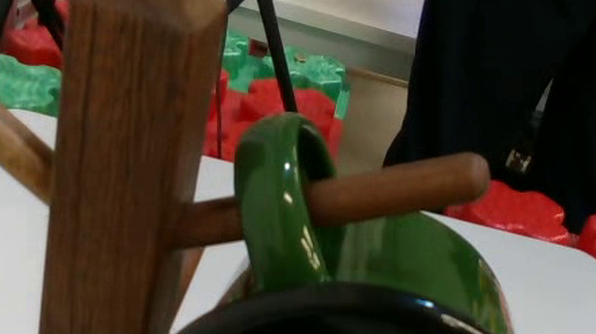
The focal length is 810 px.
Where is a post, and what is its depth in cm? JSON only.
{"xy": [146, 23], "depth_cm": 13.5}
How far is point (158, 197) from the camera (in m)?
0.151
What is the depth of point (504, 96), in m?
0.965
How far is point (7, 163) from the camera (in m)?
0.161
